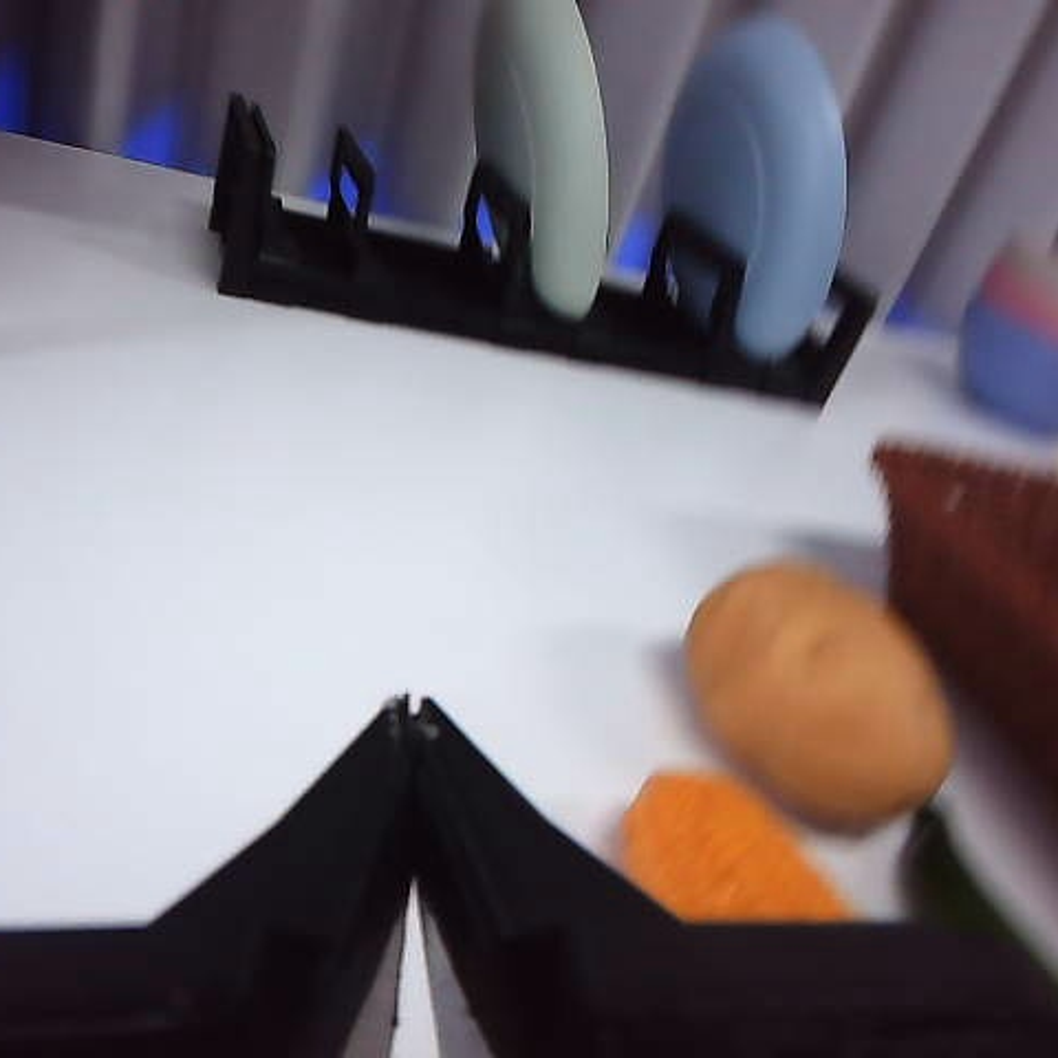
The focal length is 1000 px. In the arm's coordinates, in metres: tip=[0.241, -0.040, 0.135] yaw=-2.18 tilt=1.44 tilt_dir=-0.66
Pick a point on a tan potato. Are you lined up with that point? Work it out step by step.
Tan potato: pixel (814, 682)
Where the gripper would land if it went straight down: below the image
Offset right in the image ≈ 0.140 m
Offset up in the image ≈ 0.142 m
Image right, in the arm's axes = (cos(yaw), sin(yaw)) = (cos(-2.18), sin(-2.18)) = (-0.572, -0.820)
Image up, in the arm's axes = (-sin(yaw), cos(yaw)) = (0.820, -0.572)
Move = offset right · image right + offset up · image up = 0.140 · (-0.572, -0.820) + 0.142 · (0.820, -0.572) = (0.036, -0.196) m
Target = tip + move = (0.241, -0.040) + (0.036, -0.196) = (0.277, -0.236) m
Length of the move = √(0.036² + (-0.196)²) = 0.199 m
Lined up (within 0.02 m)? 0.199 ≥ 0.02, so no
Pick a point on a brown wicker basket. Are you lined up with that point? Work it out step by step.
Brown wicker basket: pixel (1015, 629)
Where the gripper would land if it went straight down: below the image
Offset right in the image ≈ 0.243 m
Offset up in the image ≈ 0.207 m
Image right, in the arm's axes = (cos(yaw), sin(yaw)) = (cos(-2.18), sin(-2.18)) = (-0.572, -0.820)
Image up, in the arm's axes = (-sin(yaw), cos(yaw)) = (0.820, -0.572)
Move = offset right · image right + offset up · image up = 0.243 · (-0.572, -0.820) + 0.207 · (0.820, -0.572) = (0.031, -0.318) m
Target = tip + move = (0.241, -0.040) + (0.031, -0.318) = (0.272, -0.358) m
Length of the move = √(0.031² + (-0.318)²) = 0.320 m
Lined up (within 0.02 m)? 0.320 ≥ 0.02, so no
